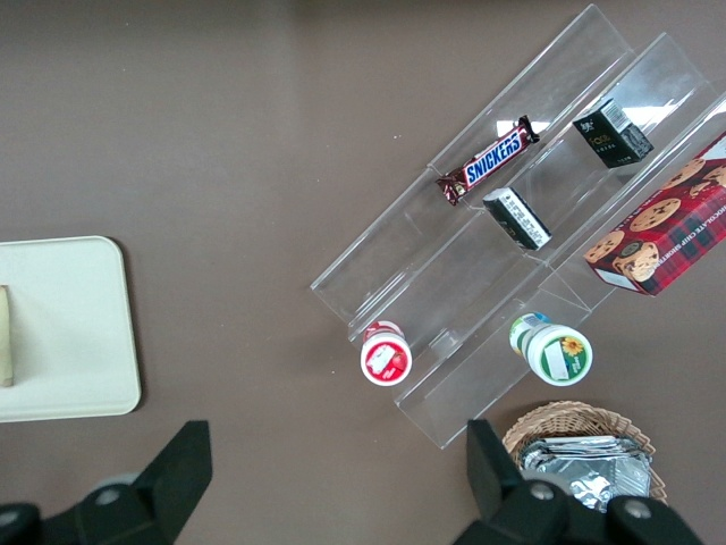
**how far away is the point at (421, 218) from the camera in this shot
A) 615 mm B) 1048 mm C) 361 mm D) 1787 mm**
A) 615 mm

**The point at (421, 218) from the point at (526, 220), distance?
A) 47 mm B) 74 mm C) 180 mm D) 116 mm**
C) 180 mm

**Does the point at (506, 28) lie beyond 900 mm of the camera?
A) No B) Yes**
A) No

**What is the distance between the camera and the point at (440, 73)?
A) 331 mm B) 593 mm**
B) 593 mm

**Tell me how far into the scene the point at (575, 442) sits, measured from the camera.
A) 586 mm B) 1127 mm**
A) 586 mm

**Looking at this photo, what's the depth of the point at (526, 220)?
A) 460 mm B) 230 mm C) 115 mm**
A) 460 mm

